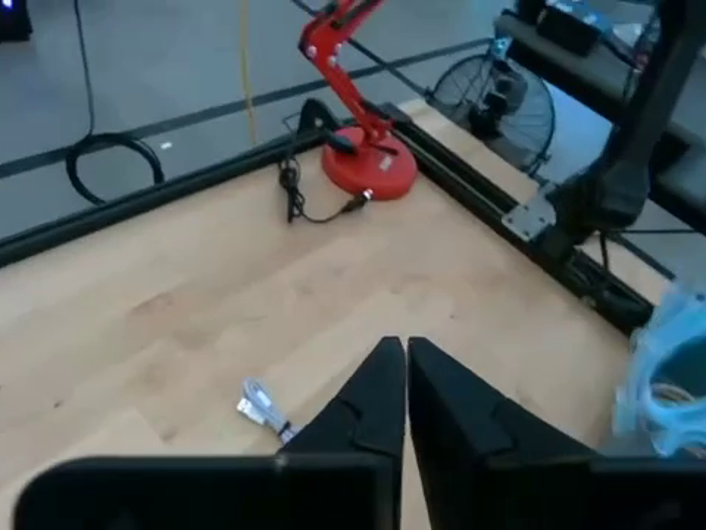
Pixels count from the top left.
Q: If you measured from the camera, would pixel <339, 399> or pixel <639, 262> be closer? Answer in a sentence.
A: Pretty sure it's pixel <339, 399>.
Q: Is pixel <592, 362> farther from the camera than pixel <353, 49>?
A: No.
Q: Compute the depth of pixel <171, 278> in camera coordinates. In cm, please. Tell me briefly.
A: 52.3 cm or so.
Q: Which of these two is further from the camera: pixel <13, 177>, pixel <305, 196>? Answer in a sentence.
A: It's pixel <13, 177>.
